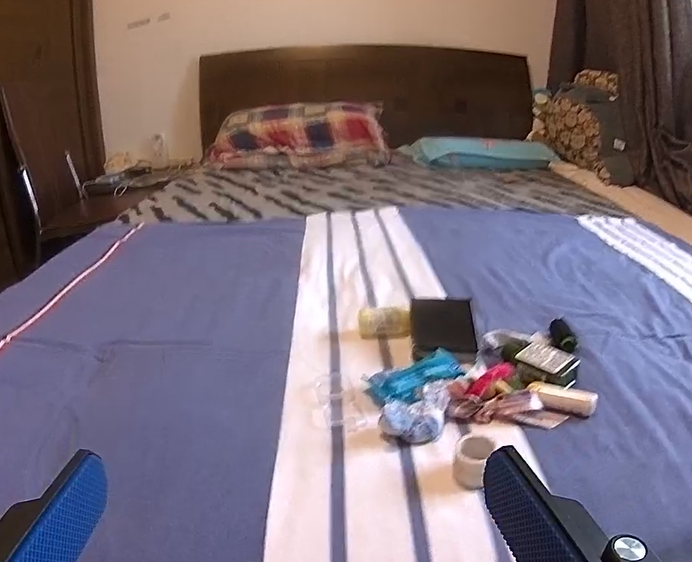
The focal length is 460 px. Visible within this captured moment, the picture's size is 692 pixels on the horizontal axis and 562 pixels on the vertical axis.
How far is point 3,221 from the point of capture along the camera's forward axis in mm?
1357

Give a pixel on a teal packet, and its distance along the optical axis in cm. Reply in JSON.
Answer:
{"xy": [415, 380], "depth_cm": 41.2}

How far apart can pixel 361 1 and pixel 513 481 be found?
215.8 cm

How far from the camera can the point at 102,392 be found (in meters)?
0.42

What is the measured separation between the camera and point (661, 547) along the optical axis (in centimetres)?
23.7

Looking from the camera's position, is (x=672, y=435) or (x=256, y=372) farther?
(x=256, y=372)

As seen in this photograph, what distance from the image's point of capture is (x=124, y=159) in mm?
2011

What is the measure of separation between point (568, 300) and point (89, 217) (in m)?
1.51

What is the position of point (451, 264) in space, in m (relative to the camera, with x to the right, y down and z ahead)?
(0.166, -0.027, 0.719)

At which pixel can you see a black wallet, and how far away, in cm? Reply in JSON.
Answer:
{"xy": [443, 325], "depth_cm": 48.0}

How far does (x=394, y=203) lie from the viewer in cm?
111.4

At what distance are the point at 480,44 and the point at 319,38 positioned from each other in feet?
2.39

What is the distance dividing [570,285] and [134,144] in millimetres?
2052

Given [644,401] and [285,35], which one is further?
[285,35]

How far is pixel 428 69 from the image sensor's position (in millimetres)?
1881

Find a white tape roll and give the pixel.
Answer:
(475, 460)

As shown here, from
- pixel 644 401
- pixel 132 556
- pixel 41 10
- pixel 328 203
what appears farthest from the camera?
pixel 41 10

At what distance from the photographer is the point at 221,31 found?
185.1cm

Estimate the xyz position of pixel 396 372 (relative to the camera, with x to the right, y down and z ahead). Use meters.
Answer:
(0.047, 0.083, 0.419)

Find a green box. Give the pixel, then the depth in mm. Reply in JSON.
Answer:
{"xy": [547, 361], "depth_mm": 417}

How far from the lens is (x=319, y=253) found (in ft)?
2.58

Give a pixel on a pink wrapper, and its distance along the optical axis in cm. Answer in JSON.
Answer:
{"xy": [491, 377], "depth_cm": 39.6}

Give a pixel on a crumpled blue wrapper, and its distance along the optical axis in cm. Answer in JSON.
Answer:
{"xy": [415, 421], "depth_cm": 35.5}
